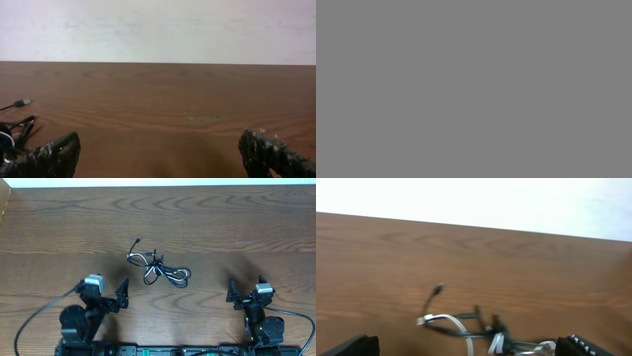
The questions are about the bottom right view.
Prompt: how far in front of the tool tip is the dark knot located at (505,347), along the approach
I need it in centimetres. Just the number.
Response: 15.6

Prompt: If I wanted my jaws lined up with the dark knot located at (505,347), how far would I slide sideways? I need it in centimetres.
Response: right: 5.7

